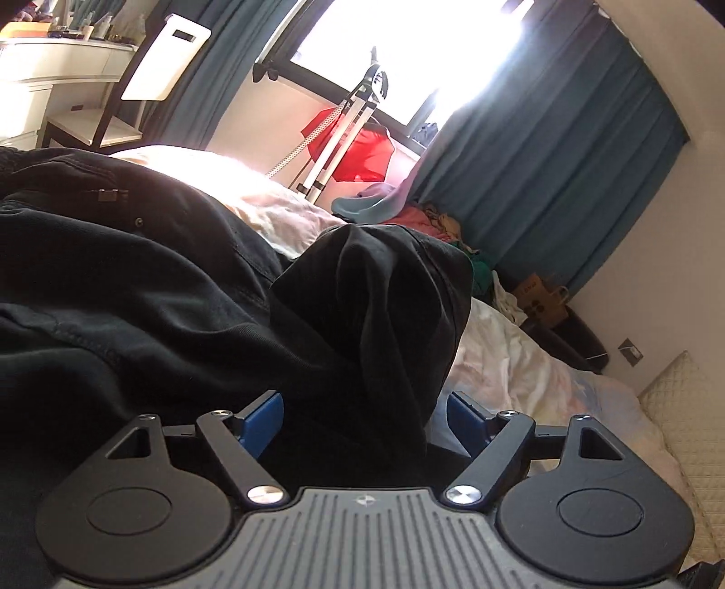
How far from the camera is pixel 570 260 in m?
1.923

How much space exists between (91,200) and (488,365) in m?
0.631

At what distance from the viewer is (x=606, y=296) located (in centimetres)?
179.9

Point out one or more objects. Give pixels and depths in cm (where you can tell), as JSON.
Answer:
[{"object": "raised black hump", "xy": [384, 293]}, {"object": "paper bag", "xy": [539, 304], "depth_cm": 177.3}, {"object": "black garment", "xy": [137, 282]}, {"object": "quilted pillow", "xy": [679, 407]}, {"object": "white chair", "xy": [159, 60], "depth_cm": 77.5}, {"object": "teal curtains", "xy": [543, 157], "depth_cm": 156.3}]

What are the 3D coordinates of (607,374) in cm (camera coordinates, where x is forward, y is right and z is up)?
(156.9, 137.7, -33.4)

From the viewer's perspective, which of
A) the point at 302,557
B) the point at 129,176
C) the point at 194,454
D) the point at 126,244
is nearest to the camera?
the point at 302,557

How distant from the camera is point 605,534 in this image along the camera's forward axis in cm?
4.1

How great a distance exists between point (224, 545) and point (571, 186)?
220.4 cm

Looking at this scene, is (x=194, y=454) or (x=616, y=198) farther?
(x=616, y=198)

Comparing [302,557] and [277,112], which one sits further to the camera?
[277,112]

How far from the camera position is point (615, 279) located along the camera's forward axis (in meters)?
1.780

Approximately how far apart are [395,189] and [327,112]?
47.3 cm

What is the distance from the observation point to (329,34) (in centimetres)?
137.9

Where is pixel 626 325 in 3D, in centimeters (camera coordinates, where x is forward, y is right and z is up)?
(157.6, 153.3, -5.2)

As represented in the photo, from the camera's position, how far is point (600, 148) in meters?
1.509

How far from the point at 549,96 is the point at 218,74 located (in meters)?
1.740

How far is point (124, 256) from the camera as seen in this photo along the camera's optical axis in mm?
198

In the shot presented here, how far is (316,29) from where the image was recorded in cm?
135.5
